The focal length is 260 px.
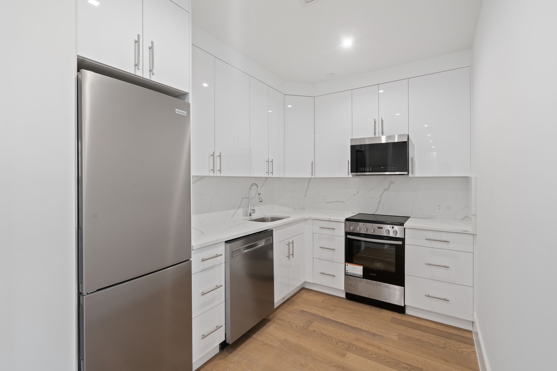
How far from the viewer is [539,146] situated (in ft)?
2.75

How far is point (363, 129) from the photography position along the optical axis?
3.17 meters

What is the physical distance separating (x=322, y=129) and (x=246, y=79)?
1.21 metres

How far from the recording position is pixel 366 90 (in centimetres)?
314

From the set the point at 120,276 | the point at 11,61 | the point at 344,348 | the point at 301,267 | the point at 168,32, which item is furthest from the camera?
the point at 301,267

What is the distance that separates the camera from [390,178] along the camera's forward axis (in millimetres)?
3264

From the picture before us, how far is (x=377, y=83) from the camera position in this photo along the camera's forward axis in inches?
121

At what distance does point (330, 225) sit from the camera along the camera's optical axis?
307 centimetres

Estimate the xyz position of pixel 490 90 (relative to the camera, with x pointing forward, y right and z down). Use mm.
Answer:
(1615, 1331, -598)

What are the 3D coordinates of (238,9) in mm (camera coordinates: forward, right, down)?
(1975, -306, -1349)

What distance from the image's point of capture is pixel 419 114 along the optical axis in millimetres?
2854

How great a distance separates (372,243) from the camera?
282cm

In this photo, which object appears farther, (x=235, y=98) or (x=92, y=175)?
(x=235, y=98)

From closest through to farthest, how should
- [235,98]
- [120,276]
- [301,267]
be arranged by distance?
[120,276] < [235,98] < [301,267]

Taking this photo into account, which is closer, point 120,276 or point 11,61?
point 11,61

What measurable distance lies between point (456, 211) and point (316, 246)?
5.28ft

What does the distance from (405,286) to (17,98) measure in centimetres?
317

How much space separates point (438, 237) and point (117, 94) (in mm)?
2804

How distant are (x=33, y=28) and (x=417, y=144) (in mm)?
3133

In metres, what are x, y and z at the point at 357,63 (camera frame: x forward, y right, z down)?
(2.91, 0.89, -1.38)

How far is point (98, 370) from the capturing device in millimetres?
1243

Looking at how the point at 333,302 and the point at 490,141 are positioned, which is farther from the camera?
the point at 333,302

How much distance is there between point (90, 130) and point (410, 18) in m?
2.41
